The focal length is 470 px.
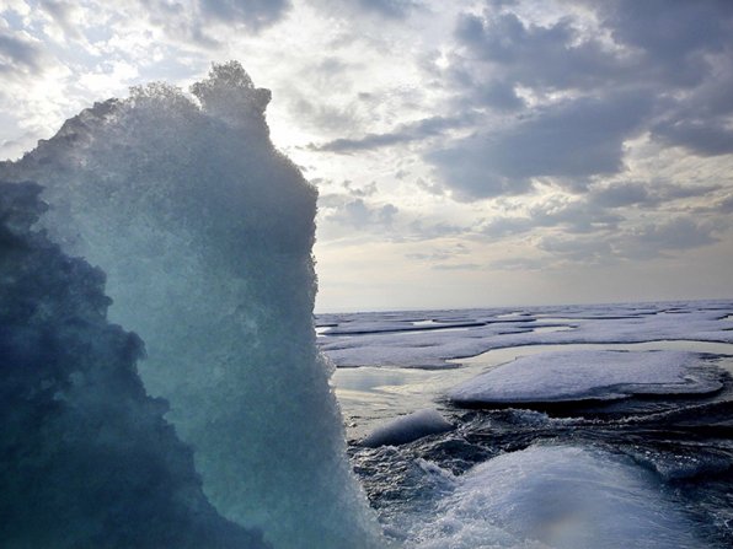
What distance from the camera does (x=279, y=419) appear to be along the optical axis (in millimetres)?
3419

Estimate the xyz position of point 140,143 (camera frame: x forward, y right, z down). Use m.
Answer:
(3.46, -1.68, -0.98)

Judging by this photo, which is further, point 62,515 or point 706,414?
point 706,414

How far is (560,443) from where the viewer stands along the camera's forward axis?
7310 millimetres

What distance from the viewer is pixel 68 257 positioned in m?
2.84

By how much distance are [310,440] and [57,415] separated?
1680 mm

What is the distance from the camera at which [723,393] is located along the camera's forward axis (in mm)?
10621

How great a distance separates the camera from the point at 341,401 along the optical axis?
39.4 ft

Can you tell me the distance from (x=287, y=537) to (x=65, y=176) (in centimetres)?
285

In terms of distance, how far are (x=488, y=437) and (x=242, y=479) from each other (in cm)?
595

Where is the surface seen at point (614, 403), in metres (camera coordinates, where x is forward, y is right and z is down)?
(10.20, 5.38, 2.80)

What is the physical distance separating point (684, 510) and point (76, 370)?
5.89 meters

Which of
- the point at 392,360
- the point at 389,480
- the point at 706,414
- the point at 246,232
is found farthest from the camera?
the point at 392,360

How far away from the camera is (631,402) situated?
10227 millimetres

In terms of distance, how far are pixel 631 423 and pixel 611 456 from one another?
2.38 metres

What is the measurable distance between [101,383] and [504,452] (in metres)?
6.21

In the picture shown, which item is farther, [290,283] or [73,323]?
[290,283]

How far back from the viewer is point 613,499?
5022 mm

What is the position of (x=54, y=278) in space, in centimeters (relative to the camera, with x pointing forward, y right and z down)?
(277, -186, 2)

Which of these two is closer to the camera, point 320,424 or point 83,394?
point 83,394

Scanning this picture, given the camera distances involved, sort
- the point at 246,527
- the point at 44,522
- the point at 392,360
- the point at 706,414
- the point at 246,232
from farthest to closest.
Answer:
the point at 392,360 > the point at 706,414 > the point at 246,232 > the point at 246,527 > the point at 44,522

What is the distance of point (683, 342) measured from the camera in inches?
860

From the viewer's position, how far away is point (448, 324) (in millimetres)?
48414
